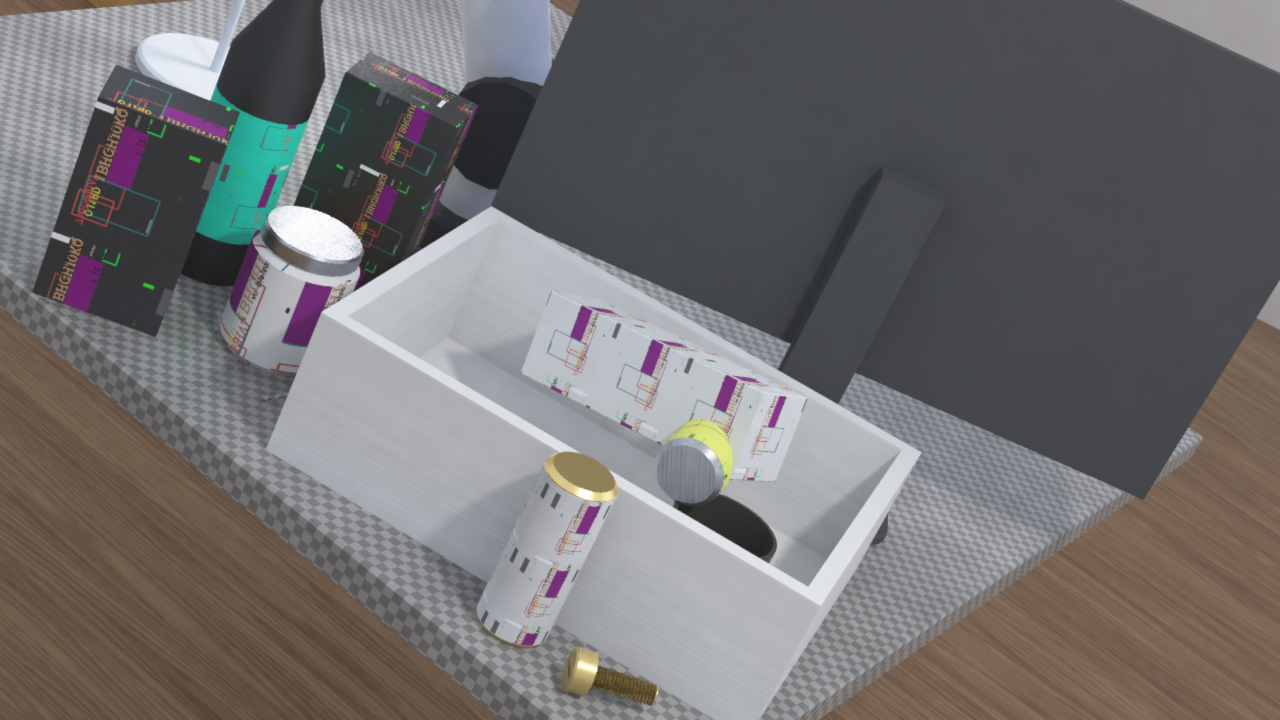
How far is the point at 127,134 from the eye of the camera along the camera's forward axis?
5.327ft

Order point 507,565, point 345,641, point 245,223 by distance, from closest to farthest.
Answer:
point 507,565 → point 245,223 → point 345,641

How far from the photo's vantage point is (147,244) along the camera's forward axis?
5.460 feet

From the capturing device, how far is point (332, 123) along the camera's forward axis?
6.039 ft

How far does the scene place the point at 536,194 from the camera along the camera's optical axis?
73.51 inches

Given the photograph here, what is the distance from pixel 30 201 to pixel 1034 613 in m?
1.978

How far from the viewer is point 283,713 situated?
2471mm

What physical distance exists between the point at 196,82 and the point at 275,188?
0.343m

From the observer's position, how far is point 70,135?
6.300 ft

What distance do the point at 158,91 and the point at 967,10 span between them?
24.37 inches

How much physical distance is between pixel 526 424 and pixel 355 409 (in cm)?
12.6

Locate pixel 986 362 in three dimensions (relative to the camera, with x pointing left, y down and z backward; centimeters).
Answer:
(-28.8, 0.2, -188.8)

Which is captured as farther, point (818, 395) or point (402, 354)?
point (818, 395)

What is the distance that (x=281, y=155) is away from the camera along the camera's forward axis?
69.35 inches

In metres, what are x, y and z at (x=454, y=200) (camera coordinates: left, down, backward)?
(0.164, -0.141, -2.014)

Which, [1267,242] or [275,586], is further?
[275,586]

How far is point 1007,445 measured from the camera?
217.1cm
